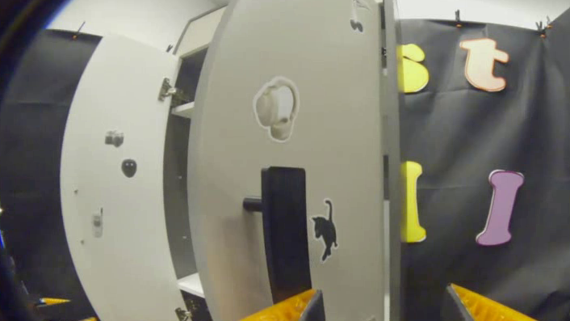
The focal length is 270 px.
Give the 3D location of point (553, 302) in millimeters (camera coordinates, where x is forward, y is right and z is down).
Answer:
(385, 897, 577)

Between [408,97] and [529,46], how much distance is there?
62.4 centimetres

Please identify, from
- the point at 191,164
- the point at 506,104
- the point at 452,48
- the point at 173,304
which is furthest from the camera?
the point at 452,48

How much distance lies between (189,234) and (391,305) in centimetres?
52.3

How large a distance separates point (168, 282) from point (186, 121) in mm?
443

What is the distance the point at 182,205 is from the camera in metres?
0.615

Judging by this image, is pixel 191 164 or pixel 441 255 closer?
pixel 191 164

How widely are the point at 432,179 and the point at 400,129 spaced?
0.542 m

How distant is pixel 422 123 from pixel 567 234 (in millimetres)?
722

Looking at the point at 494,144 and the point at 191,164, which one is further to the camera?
the point at 494,144

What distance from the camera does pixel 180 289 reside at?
55.0 cm

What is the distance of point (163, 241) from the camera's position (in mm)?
544

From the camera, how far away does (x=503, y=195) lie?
0.610 metres

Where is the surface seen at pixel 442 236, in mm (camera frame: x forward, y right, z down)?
(698, 507, 285)

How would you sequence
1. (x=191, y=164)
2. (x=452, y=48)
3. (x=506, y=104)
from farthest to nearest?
(x=452, y=48), (x=506, y=104), (x=191, y=164)

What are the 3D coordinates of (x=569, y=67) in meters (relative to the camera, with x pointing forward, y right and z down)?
(0.417, 0.910, -0.445)

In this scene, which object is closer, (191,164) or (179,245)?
(191,164)

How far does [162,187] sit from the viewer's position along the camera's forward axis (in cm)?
56.5

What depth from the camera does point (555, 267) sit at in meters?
0.430

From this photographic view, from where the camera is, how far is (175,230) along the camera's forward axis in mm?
586

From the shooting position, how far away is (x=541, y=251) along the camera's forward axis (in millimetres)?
486

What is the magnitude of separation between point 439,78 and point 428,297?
93.1cm

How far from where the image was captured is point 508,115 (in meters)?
0.633
